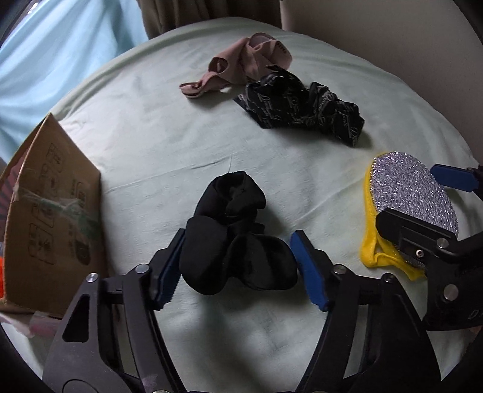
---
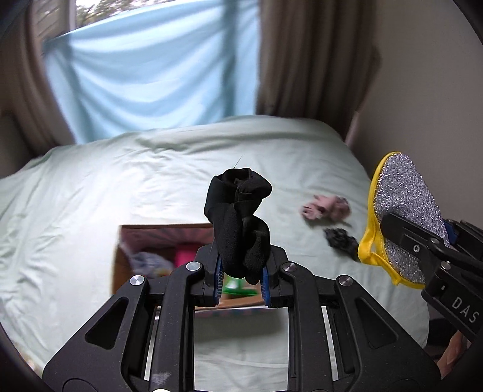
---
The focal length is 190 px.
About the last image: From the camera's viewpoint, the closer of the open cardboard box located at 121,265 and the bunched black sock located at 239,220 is the bunched black sock.
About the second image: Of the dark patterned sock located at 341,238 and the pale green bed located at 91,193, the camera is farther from the pale green bed.
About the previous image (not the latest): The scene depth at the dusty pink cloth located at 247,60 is 7 inches.
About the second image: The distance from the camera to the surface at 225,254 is 4 inches.
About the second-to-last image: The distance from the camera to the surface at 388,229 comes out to 3 inches.
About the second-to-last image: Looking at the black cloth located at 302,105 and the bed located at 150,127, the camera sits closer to the black cloth.
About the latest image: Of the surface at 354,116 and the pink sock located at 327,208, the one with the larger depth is the surface at 354,116.
